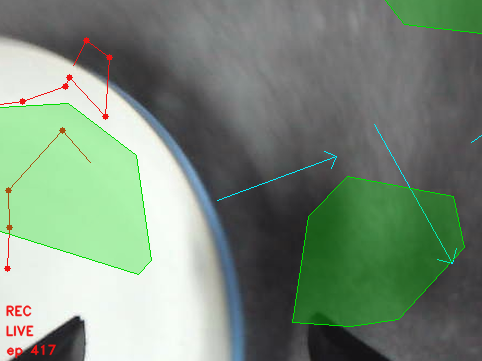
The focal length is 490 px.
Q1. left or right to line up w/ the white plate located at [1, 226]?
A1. left

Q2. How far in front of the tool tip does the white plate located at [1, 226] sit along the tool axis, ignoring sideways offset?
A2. about 78 mm

